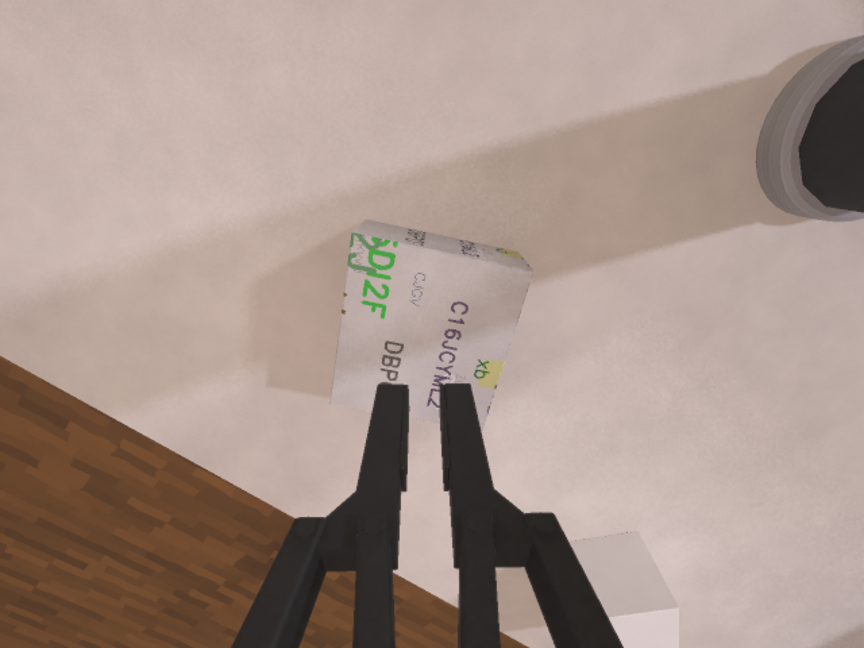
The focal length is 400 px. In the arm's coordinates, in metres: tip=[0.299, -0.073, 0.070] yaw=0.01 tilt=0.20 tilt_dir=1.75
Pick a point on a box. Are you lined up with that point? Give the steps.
Box: pixel (425, 317)
Where the gripper would land: (428, 309)
Gap right in the image ~ -0.001 m
Gap up in the image ~ -0.005 m
Image right, in the arm's axes = (cos(yaw), sin(yaw)) = (cos(0.01), sin(0.01)) = (1.000, 0.010)
Image up, in the arm's axes = (-sin(yaw), cos(yaw)) = (-0.010, 1.000)
Move = gap right * image right + gap up * image up = -0.001 * (1.000, 0.010) + (-0.005) * (-0.010, 1.000) = (-0.001, -0.005) m
New position = tip + move = (0.299, -0.073) + (-0.001, -0.005) = (0.298, -0.078) m
Length of the move = sqrt((-0.001)**2 + (-0.005)**2) = 0.005 m
Lined up (within 0.02 m)? 0.005 < 0.02, so yes
